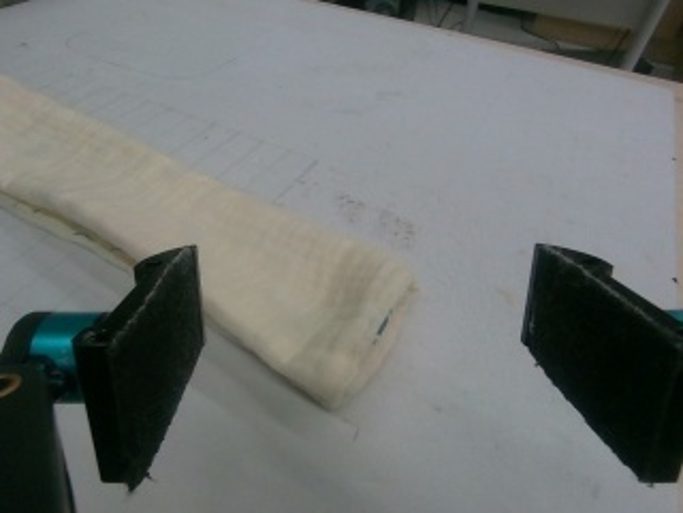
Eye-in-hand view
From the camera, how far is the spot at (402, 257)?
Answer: About 224 millimetres.
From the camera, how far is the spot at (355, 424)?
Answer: About 164 millimetres.
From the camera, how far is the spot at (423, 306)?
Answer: About 203 millimetres.
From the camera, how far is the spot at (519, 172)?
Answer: About 282 millimetres.
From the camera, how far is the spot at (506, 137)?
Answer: About 310 millimetres.
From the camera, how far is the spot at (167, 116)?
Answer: About 303 millimetres.
